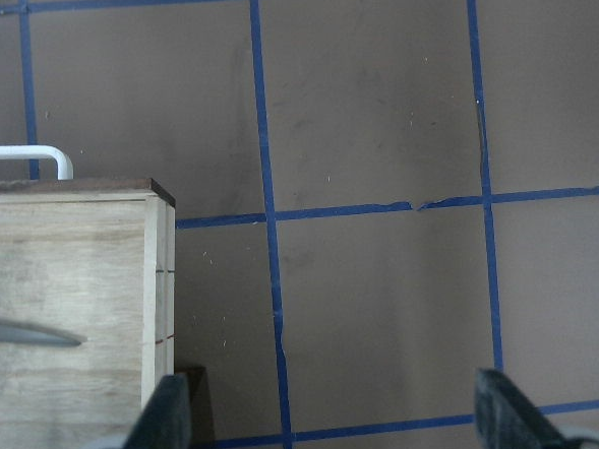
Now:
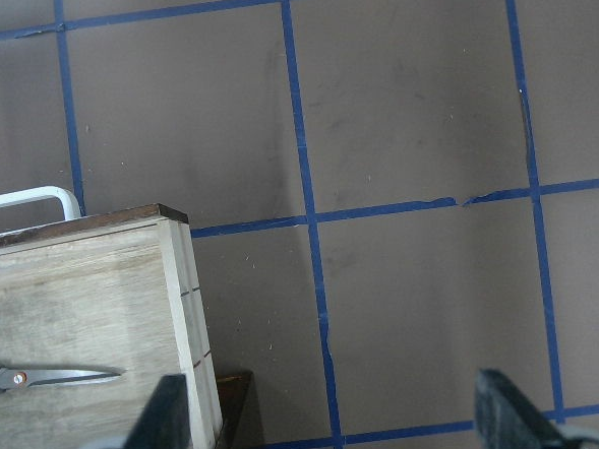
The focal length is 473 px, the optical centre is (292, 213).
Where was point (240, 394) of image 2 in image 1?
[190, 389]
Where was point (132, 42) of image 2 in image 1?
[97, 29]
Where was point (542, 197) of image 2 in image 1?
[493, 205]
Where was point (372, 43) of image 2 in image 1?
[338, 46]
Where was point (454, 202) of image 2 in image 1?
[409, 207]
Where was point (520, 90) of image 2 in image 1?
[477, 101]
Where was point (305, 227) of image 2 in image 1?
[264, 224]
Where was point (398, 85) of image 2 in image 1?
[361, 90]
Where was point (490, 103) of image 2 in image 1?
[449, 112]
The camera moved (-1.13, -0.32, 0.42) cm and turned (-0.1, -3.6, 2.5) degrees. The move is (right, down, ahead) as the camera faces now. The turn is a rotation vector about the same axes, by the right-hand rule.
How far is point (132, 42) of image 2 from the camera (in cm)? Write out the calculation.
Same point in image 1: (97, 29)
Lens distortion: small
Without the rotation = (97, 29) rotated by (0.1, 3.6, -2.5) degrees = (123, 40)
Disparity in x = 123 - 132 = -9 px, too small to triangulate
Depth by eye ≈ 49.8 cm
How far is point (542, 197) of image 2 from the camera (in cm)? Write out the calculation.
Same point in image 1: (493, 205)
Lens distortion: small
Without the rotation = (493, 205) rotated by (0.1, 3.6, -2.5) degrees = (529, 194)
Disparity in x = 529 - 542 = -13 px
Pixels from centre = 529 - 292 = 237 px
Depth = (focal length * move right - pixels from centre * move ahead) / disparity = (473 * (-1.13) - 237 * 0.42) / (-13) = (-534.49 - 99.54) / (-13) = -634.03 / (-13) = 48.8 cm
